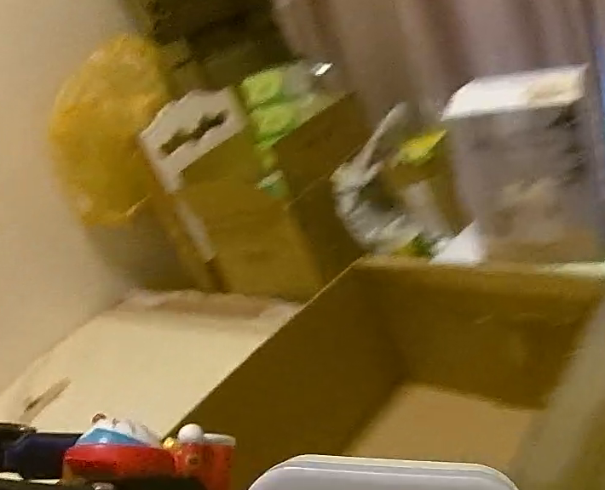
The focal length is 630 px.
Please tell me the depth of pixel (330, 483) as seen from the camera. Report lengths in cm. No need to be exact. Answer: 11cm, roughly.
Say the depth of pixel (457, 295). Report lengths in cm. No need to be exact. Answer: I'd say 46cm.
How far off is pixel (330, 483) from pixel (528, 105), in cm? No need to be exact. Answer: Estimated: 54cm.
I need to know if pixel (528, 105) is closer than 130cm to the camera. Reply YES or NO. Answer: YES
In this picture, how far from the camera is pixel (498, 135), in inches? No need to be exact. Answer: Estimated at 24in.
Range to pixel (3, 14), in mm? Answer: Around 1520mm.
